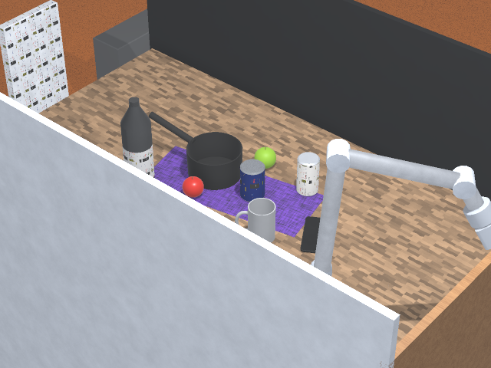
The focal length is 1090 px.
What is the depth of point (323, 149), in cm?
344.3
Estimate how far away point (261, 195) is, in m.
3.231
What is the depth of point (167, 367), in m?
2.725
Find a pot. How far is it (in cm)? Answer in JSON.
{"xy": [209, 156], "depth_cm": 340.1}
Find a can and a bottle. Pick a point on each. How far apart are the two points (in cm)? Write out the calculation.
Can: at (308, 174), depth ≈ 320.0 cm
Bottle: at (137, 138), depth ≈ 313.8 cm
Offset across the image ≈ 50.4 cm
Depth offset = 320.0 − 313.8 = 6.2 cm
Distance = √(offset across the image² + depth offset²) = √(50.4² + 6.2²) = 50.8 cm
